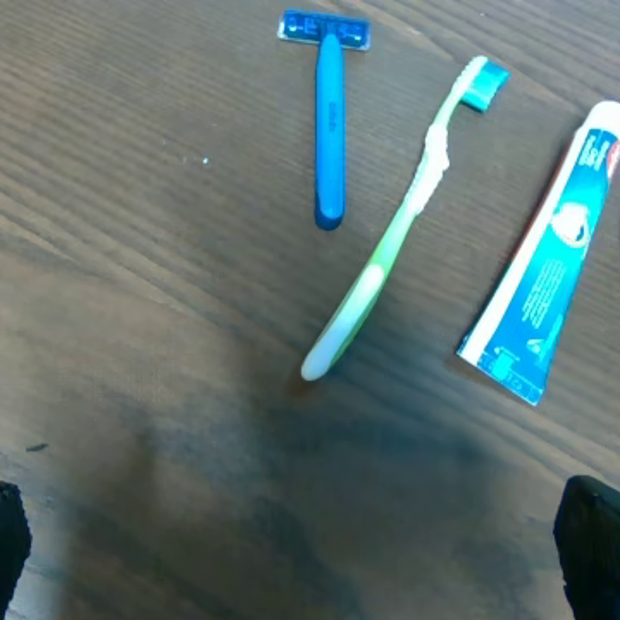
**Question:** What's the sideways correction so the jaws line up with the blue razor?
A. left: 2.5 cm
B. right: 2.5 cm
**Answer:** B. right: 2.5 cm

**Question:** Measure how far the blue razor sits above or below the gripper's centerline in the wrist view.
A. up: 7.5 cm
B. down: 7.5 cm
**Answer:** A. up: 7.5 cm

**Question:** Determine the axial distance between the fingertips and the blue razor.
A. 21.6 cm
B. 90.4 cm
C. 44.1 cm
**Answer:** A. 21.6 cm

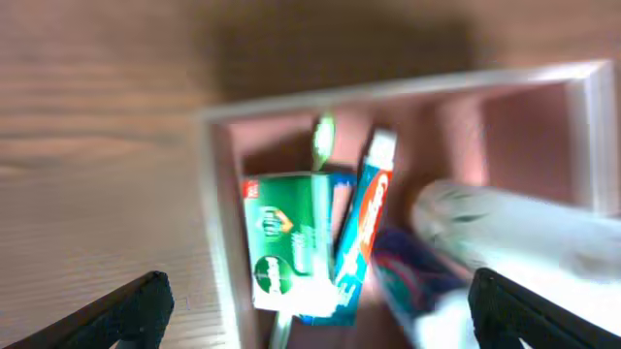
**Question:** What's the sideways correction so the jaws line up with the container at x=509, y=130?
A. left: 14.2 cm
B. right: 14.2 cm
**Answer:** B. right: 14.2 cm

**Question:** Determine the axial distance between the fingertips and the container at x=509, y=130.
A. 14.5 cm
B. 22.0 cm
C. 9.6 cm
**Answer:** A. 14.5 cm

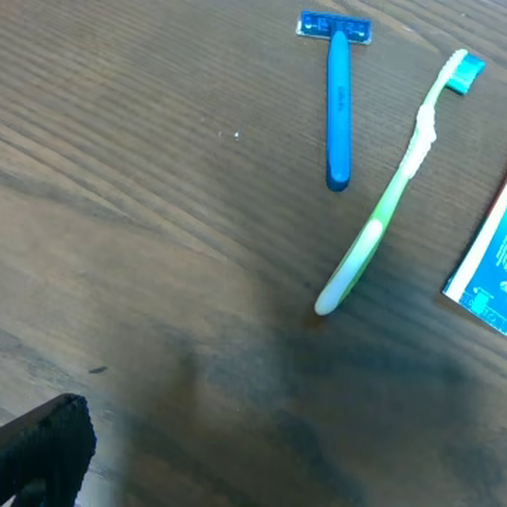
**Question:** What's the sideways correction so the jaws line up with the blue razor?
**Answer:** right: 1.5 cm

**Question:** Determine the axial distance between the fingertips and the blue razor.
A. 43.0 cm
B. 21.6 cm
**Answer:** B. 21.6 cm

